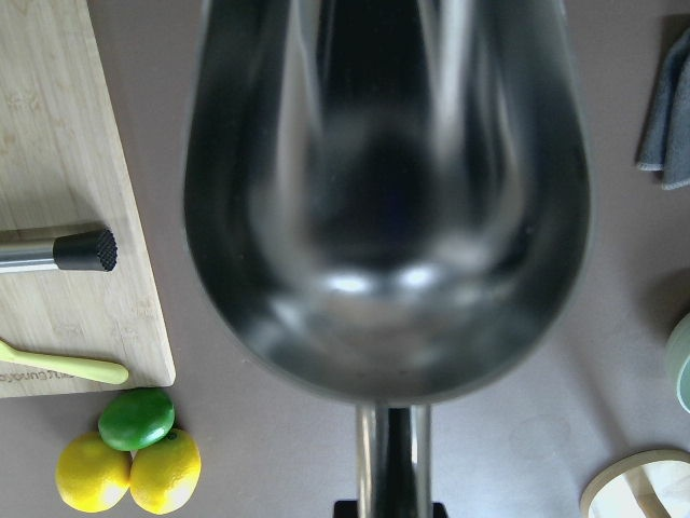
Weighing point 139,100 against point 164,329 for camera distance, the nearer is point 139,100.
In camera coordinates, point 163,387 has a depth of 47.6cm.
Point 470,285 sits 9.7cm from the camera.
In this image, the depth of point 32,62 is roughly 32.3cm.
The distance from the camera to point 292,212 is 9.9cm.
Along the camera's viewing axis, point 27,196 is 36.4cm out.
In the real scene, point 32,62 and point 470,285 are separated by 34.8cm, point to point.
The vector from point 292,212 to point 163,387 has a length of 43.2cm.
